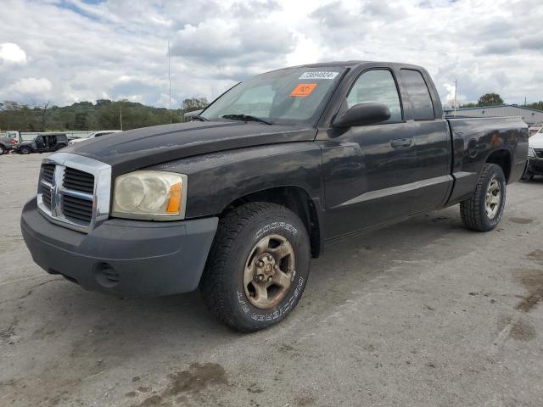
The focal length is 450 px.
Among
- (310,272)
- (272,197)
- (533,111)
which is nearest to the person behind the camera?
(272,197)

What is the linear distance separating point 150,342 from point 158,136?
1.30 metres

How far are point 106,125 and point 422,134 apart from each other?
77.7 meters

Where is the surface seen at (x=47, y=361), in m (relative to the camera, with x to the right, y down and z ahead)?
(-1.28, 0.90, 2.55)

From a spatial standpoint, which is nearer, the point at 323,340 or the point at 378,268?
the point at 323,340

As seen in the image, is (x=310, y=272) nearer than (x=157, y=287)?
No

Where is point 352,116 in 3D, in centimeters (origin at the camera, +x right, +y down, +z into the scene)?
(58, -62, 319)

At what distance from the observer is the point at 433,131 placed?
4148 mm

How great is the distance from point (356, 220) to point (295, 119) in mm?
913

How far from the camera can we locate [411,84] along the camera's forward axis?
4188 millimetres

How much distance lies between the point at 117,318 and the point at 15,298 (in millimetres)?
961

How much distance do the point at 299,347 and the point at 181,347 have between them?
0.71m

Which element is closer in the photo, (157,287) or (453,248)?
(157,287)

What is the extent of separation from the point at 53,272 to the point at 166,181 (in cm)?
96

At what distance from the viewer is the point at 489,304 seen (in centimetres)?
325

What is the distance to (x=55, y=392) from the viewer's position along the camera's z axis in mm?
2266

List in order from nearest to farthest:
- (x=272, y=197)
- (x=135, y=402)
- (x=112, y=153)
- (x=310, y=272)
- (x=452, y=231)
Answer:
(x=135, y=402)
(x=112, y=153)
(x=272, y=197)
(x=310, y=272)
(x=452, y=231)

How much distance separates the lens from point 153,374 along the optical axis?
241 centimetres

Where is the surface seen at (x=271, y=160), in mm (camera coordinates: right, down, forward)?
(3, -269, 2805)

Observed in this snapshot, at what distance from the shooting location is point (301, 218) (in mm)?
3230

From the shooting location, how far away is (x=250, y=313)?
2748 millimetres

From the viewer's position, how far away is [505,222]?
586 cm

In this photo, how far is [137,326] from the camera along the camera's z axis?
9.77ft
